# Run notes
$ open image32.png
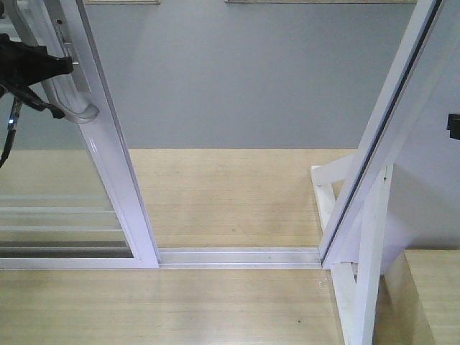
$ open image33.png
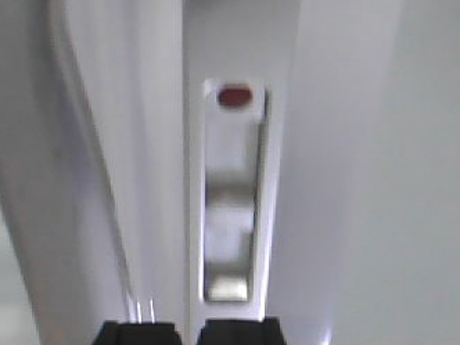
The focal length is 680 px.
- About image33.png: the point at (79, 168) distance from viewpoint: 155 mm
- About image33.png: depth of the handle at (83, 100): 146 mm
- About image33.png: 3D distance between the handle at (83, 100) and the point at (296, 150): 52 mm
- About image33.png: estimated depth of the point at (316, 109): 158 mm
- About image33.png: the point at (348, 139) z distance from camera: 164 mm
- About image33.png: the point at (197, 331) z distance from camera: 218 mm
